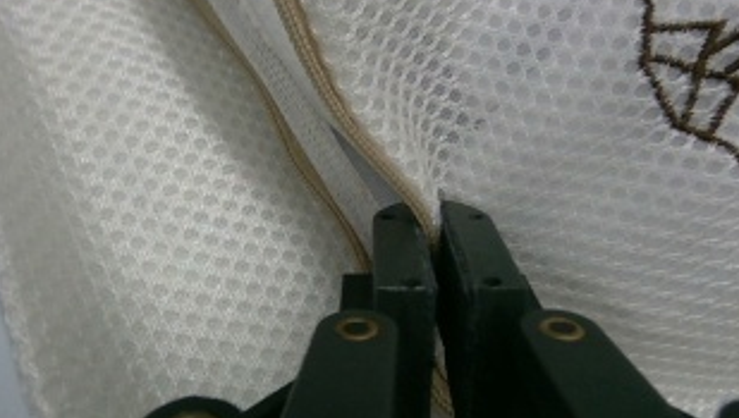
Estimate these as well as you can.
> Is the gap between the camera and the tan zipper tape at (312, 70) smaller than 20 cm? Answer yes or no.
Yes
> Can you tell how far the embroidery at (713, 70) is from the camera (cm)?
9.4 cm
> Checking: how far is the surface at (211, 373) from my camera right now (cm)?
9.4 cm
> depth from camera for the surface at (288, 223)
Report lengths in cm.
10.6 cm
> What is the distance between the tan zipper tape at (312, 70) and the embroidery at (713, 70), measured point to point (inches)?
2.9 in
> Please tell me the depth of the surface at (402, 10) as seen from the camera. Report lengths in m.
0.092 m
